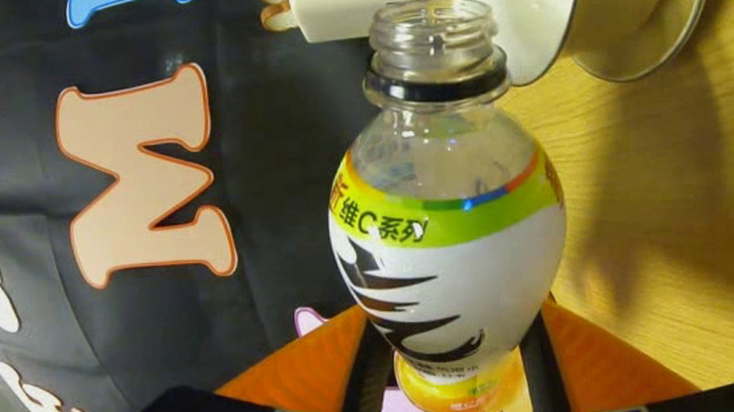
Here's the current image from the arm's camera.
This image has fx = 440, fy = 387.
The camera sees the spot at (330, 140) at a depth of 25 inches.
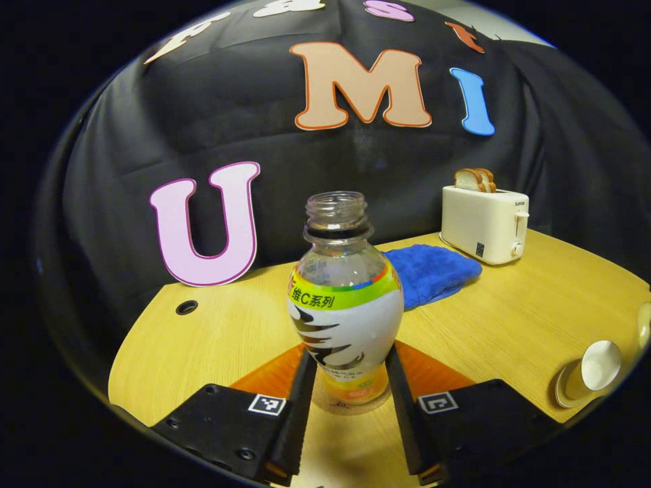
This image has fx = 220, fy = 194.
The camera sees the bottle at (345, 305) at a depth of 3 inches.
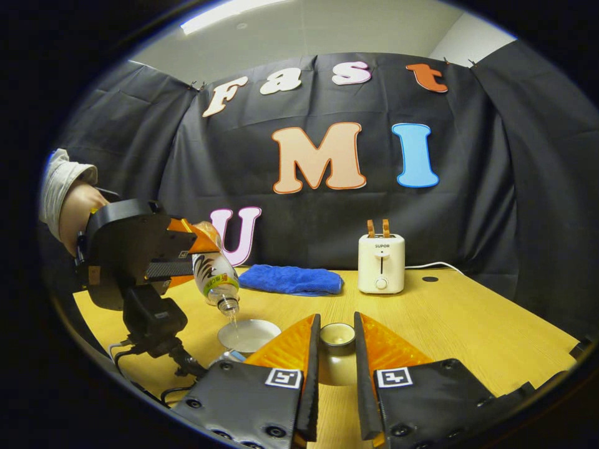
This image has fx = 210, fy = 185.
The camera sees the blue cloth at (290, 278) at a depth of 24 inches.
